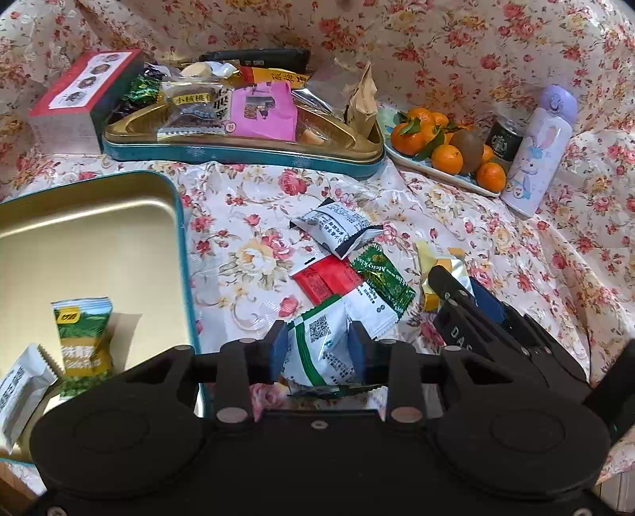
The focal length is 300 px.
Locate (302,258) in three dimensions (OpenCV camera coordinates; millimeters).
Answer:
(-15, 0, 231)

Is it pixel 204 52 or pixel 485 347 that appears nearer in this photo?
pixel 485 347

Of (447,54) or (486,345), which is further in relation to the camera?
(447,54)

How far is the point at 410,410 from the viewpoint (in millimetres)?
61

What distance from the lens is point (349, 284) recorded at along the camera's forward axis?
0.704 feet

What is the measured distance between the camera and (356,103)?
27.9cm

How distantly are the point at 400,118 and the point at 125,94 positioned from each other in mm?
364

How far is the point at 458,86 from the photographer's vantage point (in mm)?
338

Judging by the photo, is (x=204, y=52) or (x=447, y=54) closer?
(x=447, y=54)

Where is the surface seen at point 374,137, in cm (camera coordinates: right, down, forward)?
(5.9, -13.3, 30.5)

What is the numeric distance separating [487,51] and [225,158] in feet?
1.154

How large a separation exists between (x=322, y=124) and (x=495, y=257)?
0.779 feet

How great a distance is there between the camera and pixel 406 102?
1.285ft

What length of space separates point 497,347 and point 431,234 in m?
0.161

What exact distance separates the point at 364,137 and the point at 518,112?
0.276 m

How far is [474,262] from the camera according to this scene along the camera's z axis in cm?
27.5

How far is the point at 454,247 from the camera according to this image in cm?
28.0

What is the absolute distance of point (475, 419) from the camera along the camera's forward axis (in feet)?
0.173

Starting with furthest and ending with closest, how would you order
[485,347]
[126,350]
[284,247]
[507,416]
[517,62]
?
1. [517,62]
2. [284,247]
3. [126,350]
4. [485,347]
5. [507,416]

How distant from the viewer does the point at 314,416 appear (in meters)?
0.062

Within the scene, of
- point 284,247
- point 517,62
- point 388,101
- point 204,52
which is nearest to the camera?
point 284,247

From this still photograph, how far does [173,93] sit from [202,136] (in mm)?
58

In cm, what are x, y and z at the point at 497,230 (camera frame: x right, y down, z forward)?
(20.7, -3.3, 30.3)
